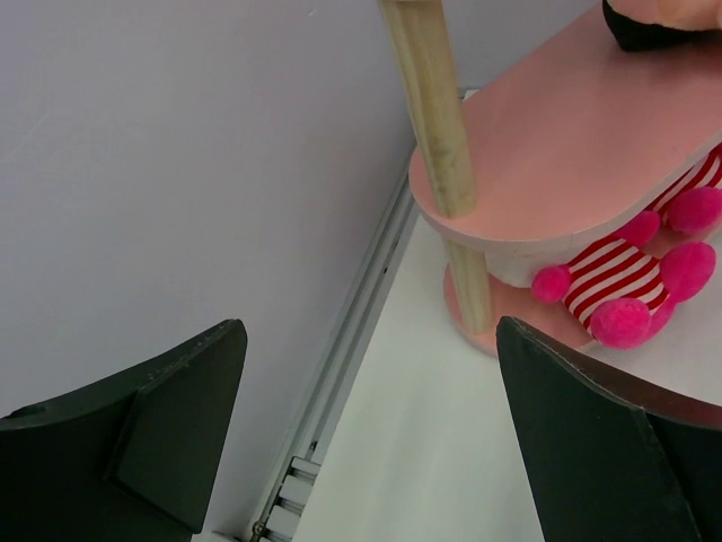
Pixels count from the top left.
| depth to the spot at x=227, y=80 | 377 millimetres |
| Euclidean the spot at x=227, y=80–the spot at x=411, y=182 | 185 millimetres |
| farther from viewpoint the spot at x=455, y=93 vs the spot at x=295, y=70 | The spot at x=295, y=70 |
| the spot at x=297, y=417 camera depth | 497 millimetres |
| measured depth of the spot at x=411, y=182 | 342 millimetres |
